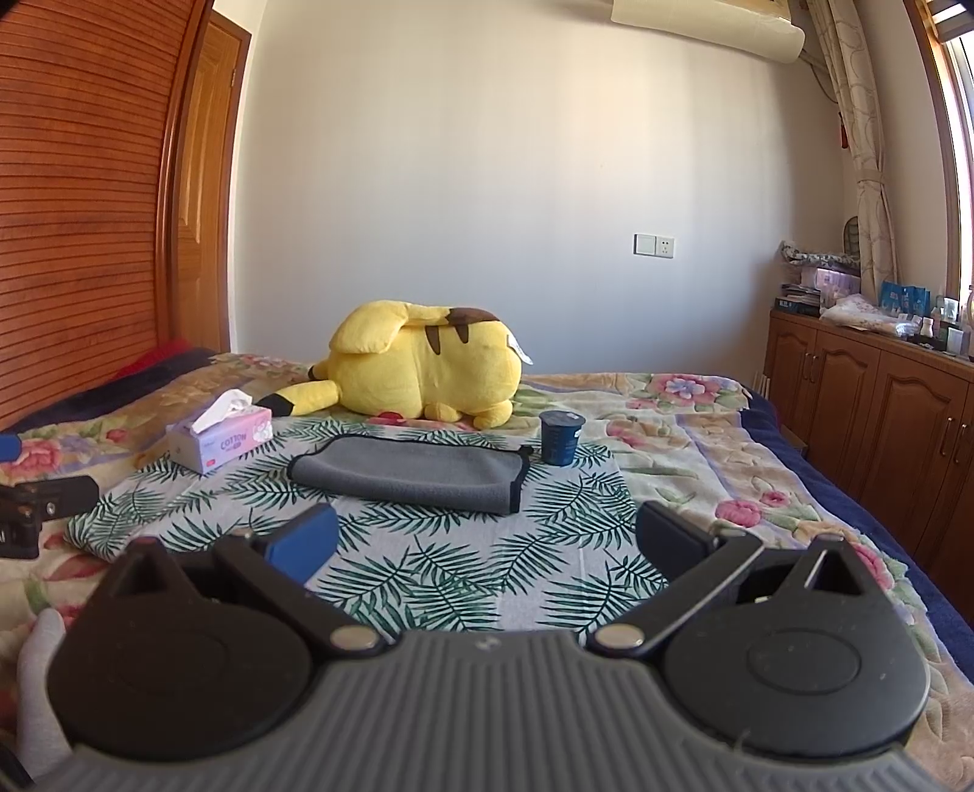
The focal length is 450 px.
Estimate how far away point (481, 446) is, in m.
0.683
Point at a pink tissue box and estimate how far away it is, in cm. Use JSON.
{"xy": [201, 452], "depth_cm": 49.9}
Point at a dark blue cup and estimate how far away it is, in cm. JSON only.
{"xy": [559, 424], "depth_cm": 61.5}
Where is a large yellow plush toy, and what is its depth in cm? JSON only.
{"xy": [437, 364], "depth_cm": 82.3}
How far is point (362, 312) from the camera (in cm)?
81.4
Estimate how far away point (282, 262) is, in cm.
179.8
